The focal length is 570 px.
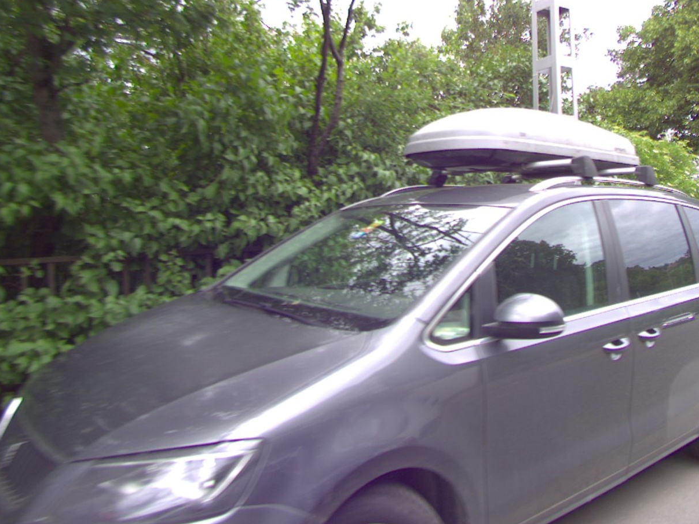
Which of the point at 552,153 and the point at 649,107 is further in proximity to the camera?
the point at 649,107

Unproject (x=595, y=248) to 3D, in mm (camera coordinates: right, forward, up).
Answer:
(1200, 2730, 64)

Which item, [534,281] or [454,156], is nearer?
[454,156]

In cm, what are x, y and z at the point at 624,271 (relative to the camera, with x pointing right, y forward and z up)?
(136, 277, -5)

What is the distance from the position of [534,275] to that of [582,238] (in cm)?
149

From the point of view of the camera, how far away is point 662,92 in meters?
14.0

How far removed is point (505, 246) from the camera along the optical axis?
89.8 inches

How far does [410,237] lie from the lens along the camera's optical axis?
12.7 ft

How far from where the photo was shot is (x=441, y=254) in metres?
2.27

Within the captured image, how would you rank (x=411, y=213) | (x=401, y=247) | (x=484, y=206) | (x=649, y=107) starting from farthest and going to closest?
(x=649, y=107), (x=401, y=247), (x=484, y=206), (x=411, y=213)

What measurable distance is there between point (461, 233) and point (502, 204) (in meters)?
0.42

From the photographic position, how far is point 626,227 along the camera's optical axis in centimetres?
303

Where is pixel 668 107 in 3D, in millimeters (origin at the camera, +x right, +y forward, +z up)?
(7964, 13719, 3703)

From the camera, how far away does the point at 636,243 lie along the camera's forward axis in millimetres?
2849

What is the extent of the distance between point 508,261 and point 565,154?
96cm

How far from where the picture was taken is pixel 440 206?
110 inches

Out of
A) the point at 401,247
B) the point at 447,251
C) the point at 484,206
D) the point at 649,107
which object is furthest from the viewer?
the point at 649,107

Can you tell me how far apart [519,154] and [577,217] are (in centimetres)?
53

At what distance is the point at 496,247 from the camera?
7.04 ft

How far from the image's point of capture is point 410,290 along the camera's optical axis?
13.1 ft

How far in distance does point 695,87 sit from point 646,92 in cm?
125

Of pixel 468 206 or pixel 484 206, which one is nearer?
pixel 468 206

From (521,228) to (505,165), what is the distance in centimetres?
112
